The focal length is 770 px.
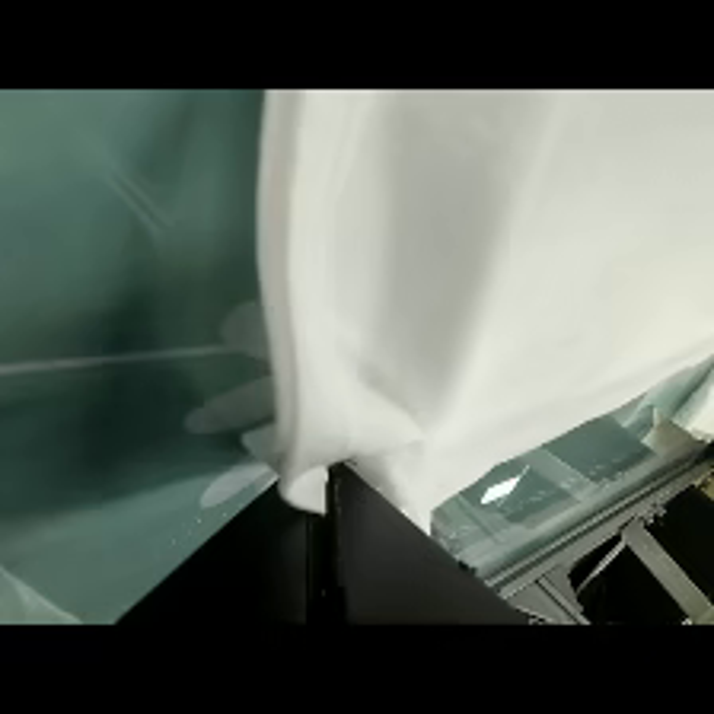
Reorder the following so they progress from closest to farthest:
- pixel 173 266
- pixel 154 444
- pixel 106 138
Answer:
pixel 106 138 < pixel 173 266 < pixel 154 444

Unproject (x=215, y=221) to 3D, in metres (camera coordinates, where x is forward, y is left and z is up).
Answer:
(0.113, 0.017, 0.022)

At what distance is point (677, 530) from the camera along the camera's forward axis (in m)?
0.61

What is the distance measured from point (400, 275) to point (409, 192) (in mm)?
21

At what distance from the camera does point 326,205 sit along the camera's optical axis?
0.12 meters

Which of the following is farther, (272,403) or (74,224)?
(272,403)

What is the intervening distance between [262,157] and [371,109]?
0.066ft

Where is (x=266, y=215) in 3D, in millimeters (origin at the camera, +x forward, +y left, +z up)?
(118, 10, 24)

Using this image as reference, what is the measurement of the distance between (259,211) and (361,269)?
3.3cm

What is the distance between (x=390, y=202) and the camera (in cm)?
13.8

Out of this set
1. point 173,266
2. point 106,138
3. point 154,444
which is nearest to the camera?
point 106,138

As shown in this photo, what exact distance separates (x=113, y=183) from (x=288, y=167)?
2.7 centimetres

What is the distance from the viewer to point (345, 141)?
0.12m

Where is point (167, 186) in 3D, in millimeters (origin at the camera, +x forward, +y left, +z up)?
(104, 22, 25)

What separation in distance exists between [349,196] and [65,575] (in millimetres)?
91

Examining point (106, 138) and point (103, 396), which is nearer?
point (106, 138)

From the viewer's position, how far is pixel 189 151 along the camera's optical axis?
10.2 centimetres

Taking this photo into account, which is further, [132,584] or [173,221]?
[132,584]

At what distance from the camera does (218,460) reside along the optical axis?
157mm

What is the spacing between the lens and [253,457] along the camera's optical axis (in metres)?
0.16

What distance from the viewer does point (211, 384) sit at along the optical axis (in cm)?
13.9

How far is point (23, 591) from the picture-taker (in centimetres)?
14.4

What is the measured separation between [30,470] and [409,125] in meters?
0.08
